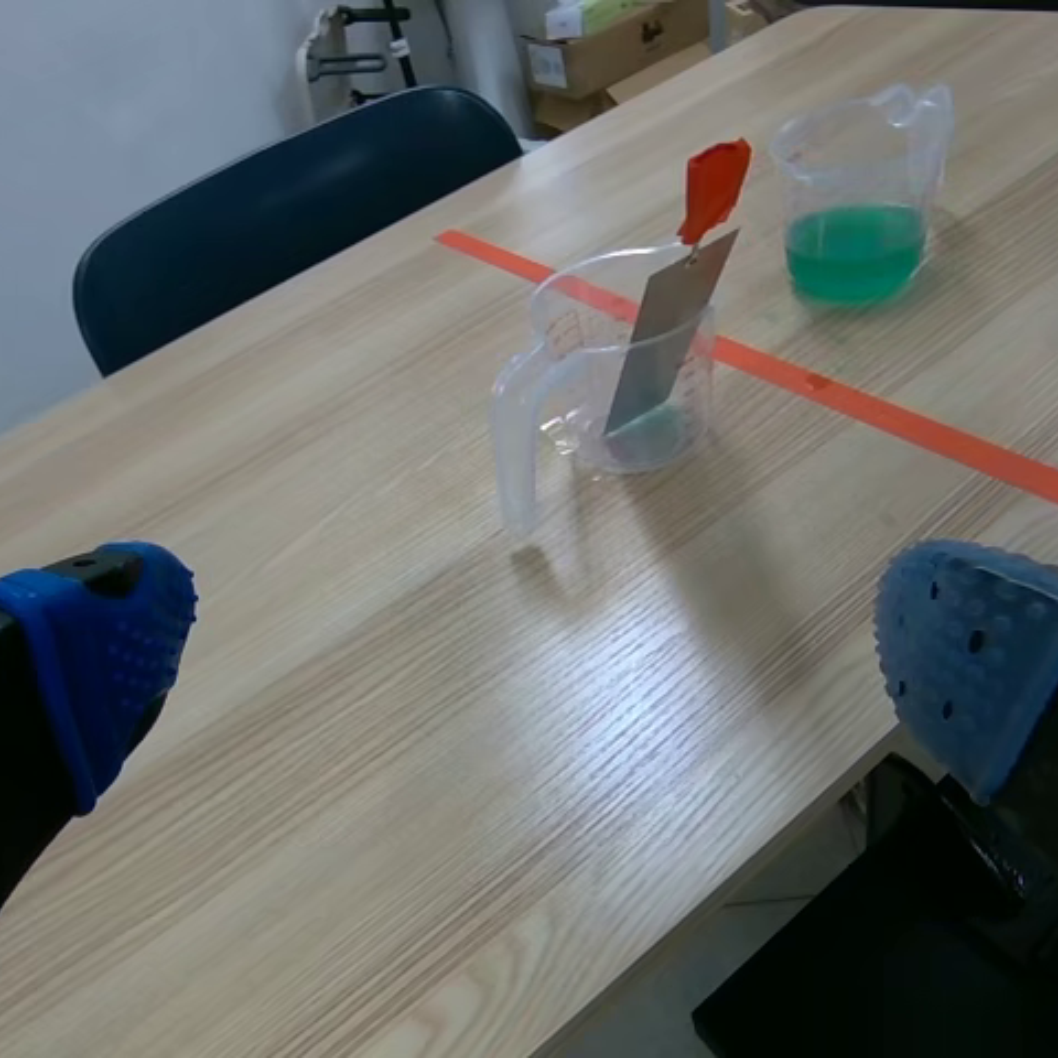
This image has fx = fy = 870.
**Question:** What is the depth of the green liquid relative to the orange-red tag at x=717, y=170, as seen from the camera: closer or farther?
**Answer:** farther

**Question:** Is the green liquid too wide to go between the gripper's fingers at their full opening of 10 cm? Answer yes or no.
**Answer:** no

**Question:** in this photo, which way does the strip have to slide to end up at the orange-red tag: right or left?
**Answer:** left

